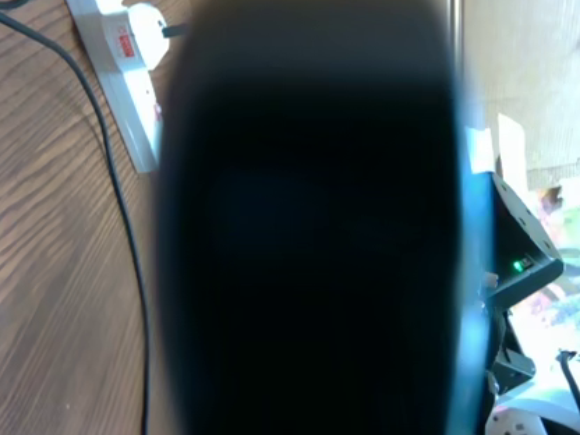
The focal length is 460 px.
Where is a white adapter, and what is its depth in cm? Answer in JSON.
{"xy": [126, 43], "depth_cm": 36.1}
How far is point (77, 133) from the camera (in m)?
0.346
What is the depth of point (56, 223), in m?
0.305
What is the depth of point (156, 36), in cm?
38.4
